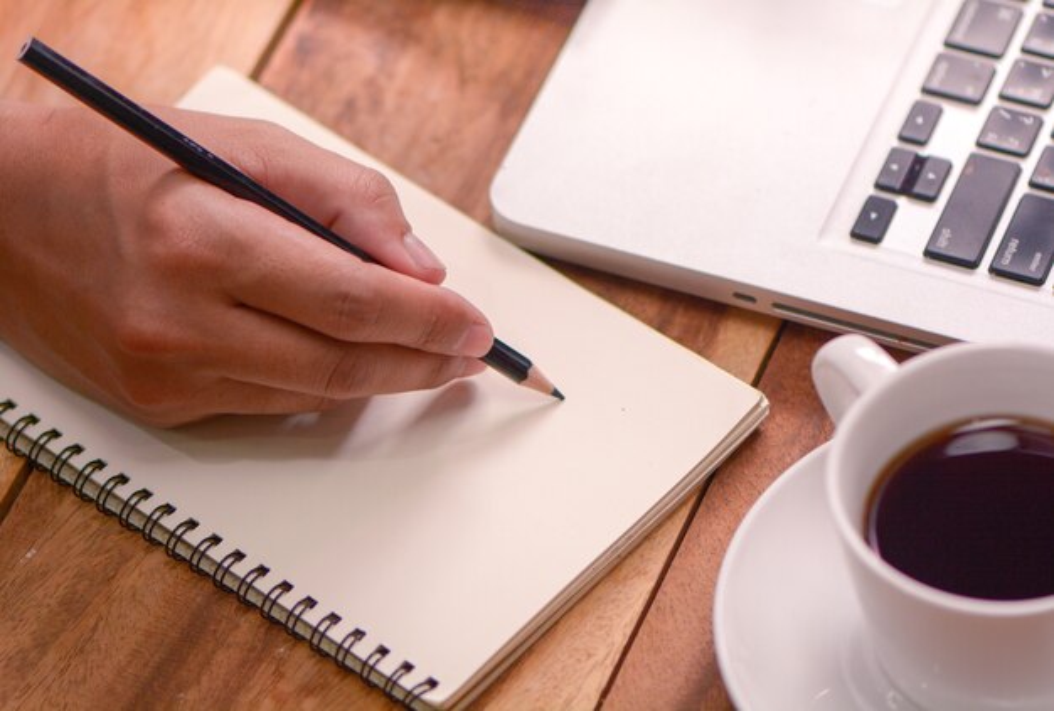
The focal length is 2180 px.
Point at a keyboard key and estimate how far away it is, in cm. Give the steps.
Position in the image: (972, 211)
Edges: (947, 261), (999, 159)
Apparent size = √((999 - 947)² + (261 - 159)²) = 114 px
Physical size ≈ 3.5 cm
Depth = focal length · physical size / apparent size = 2180 · 3.5 / 114 = 66.9 cm
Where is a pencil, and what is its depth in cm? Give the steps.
Position in the image: (231, 179)
Edges: (24, 48), (559, 391)
Apparent size = √((559 - 24)² + (391 - 48)²) = 636 px
Physical size ≈ 18.3 cm
Depth = focal length · physical size / apparent size = 2180 · 18.3 / 636 = 62.7 cm
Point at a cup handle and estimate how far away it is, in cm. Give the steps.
Position in the image: (849, 371)
Edges: (820, 400), (874, 342)
Apparent size = √((874 - 820)² + (400 - 342)²) = 79 px
Physical size ≈ 2.0 cm
Depth = focal length · physical size / apparent size = 2180 · 2.0 / 79 = 55.2 cm
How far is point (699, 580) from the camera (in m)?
0.638
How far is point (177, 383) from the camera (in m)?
0.653
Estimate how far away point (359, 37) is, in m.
0.768
